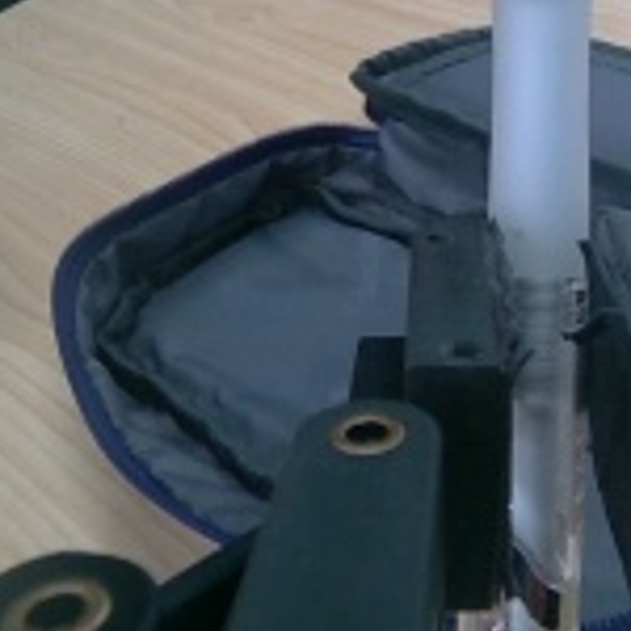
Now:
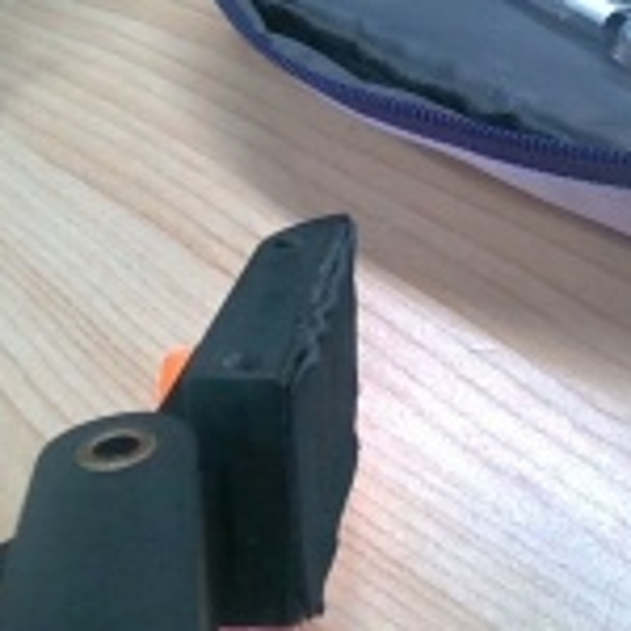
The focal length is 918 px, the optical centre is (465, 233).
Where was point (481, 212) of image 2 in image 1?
hidden
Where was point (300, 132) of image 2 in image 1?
hidden
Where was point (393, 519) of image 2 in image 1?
out of view
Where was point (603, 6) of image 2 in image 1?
hidden
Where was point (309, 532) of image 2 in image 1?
on the gripper
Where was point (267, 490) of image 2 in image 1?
on the gripper
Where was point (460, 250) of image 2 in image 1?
out of view
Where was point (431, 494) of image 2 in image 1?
out of view
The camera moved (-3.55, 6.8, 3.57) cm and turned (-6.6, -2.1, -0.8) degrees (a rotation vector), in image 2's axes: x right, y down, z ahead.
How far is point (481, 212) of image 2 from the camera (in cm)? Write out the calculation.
Same point in image 1: hidden, so can't triangulate
Depth by eye ≈ 19.8 cm
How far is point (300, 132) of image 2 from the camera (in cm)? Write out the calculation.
Same point in image 1: hidden, so can't triangulate
Depth by eye ≈ 22.9 cm
